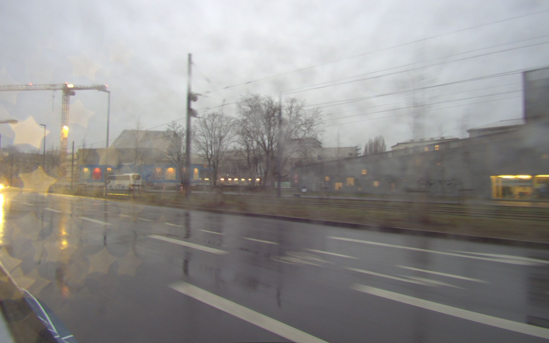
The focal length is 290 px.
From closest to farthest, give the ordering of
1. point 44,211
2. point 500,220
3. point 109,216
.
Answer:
point 500,220
point 109,216
point 44,211

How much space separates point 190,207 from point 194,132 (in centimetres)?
4479

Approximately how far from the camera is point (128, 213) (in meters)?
21.3

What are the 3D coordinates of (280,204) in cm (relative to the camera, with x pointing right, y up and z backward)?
(71, -229, -1976)

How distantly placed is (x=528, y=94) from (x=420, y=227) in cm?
3265

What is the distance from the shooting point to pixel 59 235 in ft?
27.6

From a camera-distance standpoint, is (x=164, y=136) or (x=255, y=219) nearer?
(x=255, y=219)

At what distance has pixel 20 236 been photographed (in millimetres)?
8152

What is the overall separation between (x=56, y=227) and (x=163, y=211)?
5660 mm

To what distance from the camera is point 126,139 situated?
21.7 m

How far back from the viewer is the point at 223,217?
12.5 metres

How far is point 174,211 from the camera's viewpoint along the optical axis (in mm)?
15155

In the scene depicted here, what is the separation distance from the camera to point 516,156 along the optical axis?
1203 inches

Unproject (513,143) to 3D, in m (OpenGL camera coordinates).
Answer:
(26.20, 2.85, -30.78)

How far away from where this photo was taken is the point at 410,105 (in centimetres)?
946

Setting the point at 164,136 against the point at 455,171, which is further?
the point at 164,136

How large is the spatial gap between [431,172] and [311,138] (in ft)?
105

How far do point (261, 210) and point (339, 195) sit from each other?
1279 inches

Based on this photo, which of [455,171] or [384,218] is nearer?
[384,218]

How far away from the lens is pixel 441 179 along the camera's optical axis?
1395 inches

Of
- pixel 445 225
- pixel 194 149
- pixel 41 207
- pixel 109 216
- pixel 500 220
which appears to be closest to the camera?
pixel 445 225

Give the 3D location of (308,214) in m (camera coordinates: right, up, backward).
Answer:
(1.76, -1.94, -12.95)

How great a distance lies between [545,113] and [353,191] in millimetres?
22817
